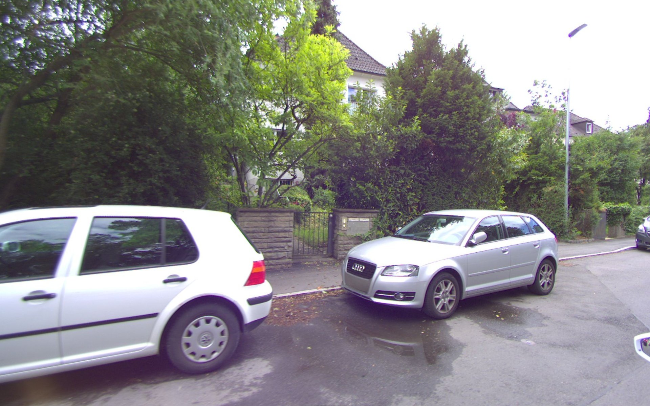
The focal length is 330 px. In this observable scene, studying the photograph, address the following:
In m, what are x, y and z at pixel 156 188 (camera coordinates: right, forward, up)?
(-3.17, 6.18, 0.30)

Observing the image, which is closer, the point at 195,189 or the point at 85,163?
the point at 85,163

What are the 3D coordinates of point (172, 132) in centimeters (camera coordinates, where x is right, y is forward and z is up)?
(-311, 670, 141)

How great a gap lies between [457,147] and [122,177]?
756 cm

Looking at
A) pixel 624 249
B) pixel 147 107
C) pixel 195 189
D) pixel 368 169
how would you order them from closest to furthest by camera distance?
pixel 147 107, pixel 195 189, pixel 368 169, pixel 624 249

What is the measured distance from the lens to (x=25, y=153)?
5645mm

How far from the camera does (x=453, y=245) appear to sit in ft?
15.5

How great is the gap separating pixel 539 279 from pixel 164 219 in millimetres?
6014

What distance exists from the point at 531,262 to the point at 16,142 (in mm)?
9281

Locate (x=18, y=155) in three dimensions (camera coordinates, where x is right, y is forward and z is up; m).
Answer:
(-5.38, 5.81, 0.83)

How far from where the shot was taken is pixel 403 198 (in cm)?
861

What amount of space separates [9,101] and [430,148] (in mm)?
8570

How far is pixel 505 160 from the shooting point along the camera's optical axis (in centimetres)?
922

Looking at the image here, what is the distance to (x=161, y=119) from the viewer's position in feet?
20.0

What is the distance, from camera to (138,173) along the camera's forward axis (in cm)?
632

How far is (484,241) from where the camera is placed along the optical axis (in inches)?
196

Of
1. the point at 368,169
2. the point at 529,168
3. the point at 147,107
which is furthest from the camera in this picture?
the point at 529,168

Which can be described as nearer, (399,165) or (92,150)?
(92,150)

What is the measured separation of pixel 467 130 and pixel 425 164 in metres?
1.33

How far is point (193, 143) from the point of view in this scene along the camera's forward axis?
696 centimetres

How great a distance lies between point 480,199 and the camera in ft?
33.1

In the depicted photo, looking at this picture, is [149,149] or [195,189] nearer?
[149,149]

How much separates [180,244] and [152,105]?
12.1 ft
